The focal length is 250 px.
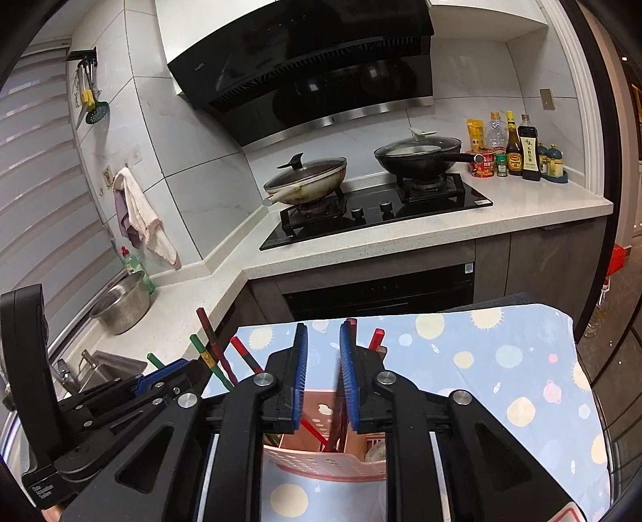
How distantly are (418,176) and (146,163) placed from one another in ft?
2.916

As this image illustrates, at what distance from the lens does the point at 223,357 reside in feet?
0.762

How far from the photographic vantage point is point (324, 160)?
2.777 feet

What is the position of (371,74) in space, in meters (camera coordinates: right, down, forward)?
(0.186, -0.739, 0.713)

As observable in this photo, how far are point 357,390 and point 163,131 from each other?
2.900 ft

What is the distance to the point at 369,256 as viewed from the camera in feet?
2.081

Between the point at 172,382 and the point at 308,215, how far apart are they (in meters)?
0.804

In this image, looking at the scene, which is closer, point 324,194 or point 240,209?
point 324,194

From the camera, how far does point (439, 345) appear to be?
0.366 meters

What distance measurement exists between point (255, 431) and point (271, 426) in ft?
0.034

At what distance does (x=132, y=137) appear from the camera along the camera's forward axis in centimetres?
53.6

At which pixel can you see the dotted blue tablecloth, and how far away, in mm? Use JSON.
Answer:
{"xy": [501, 361], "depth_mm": 292}

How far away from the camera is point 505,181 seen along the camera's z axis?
2.372 feet

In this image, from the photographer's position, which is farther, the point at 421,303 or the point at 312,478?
the point at 421,303

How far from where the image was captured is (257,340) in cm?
50.3

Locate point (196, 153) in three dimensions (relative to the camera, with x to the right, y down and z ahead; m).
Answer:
(-0.461, -0.428, 0.756)

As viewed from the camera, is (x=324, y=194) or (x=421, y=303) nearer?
(x=421, y=303)

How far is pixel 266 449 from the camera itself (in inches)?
7.04
